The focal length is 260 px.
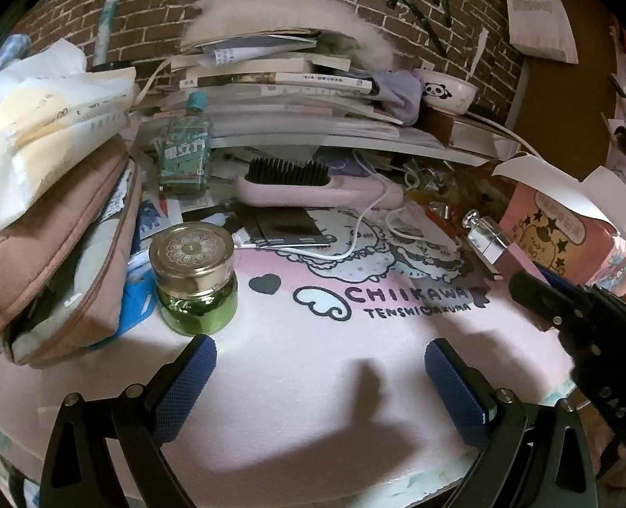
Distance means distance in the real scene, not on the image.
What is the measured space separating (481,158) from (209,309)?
0.410 metres

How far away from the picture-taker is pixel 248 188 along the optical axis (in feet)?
0.749

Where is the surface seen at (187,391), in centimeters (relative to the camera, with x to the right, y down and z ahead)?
(-4.7, 5.0, 7.7)

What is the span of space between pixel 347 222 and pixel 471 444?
0.229 m

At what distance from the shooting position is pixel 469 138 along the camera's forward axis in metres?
0.308

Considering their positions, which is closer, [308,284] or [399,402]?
[399,402]

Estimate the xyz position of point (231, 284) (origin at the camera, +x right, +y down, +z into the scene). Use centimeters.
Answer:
(-4.3, 1.6, 13.1)

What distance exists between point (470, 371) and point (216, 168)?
1.042 ft

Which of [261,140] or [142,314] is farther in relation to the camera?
[261,140]

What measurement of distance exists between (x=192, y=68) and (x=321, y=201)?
0.269 metres

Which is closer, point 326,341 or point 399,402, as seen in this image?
point 399,402

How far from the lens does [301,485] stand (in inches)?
3.12

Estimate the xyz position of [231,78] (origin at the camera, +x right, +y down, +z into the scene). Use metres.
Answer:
(-0.107, -0.231, 0.270)

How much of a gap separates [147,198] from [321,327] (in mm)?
216

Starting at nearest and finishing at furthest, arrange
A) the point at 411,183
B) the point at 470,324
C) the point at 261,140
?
1. the point at 470,324
2. the point at 261,140
3. the point at 411,183

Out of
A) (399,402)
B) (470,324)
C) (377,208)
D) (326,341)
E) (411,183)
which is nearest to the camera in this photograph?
(399,402)

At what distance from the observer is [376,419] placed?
0.111 m

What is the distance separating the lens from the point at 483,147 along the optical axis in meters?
0.318

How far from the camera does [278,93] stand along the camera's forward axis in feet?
0.836

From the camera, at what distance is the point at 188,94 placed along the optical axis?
0.259 metres

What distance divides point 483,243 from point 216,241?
0.516ft

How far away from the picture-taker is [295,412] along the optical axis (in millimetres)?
109

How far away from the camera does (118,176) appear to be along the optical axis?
0.138m
